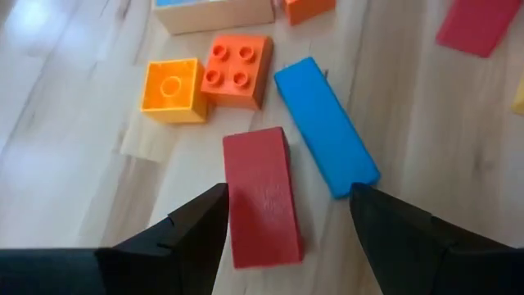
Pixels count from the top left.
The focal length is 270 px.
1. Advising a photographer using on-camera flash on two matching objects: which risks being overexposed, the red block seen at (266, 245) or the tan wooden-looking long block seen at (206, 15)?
The red block
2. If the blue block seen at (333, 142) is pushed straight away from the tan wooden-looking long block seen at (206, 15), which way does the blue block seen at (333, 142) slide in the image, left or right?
Right
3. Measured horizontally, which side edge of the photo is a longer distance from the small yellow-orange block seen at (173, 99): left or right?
Right
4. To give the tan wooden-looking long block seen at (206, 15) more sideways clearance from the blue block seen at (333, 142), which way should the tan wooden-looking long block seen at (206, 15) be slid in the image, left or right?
Left
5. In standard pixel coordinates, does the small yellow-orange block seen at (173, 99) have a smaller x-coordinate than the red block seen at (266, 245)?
Yes
